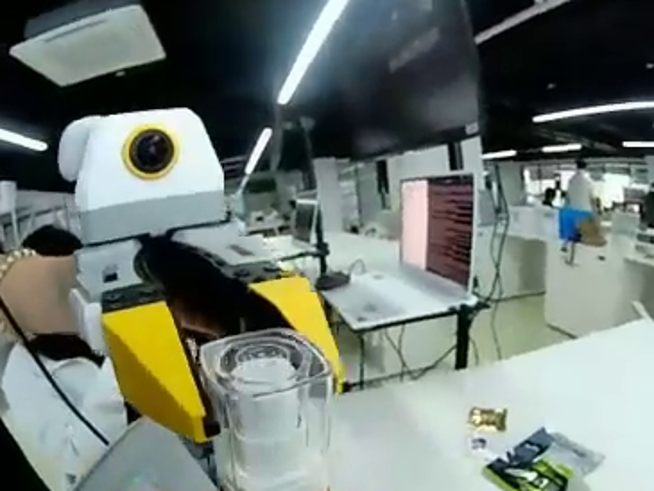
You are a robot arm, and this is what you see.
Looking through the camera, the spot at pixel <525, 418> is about 49.6 centimeters away.
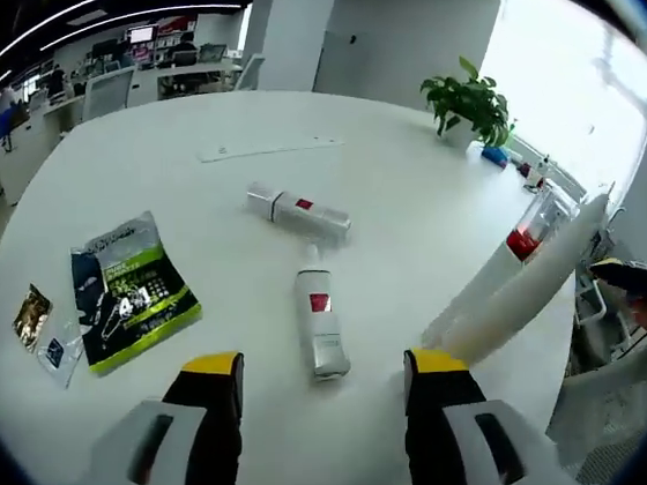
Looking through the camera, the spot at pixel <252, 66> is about 134.9 centimeters away.
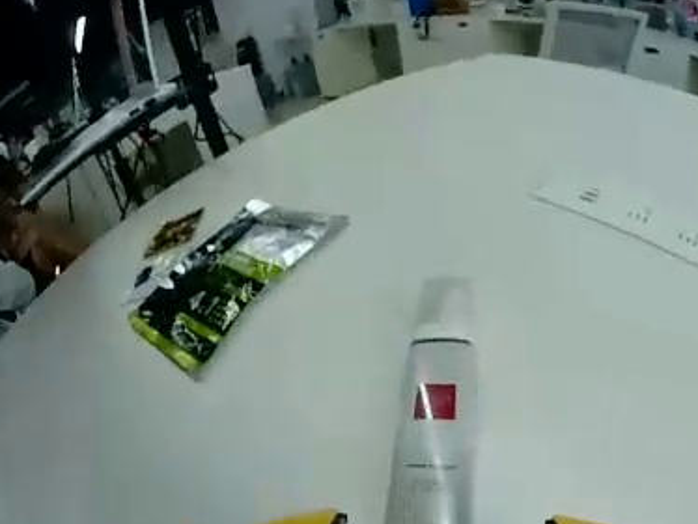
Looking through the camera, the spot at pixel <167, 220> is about 42.6 centimeters away.
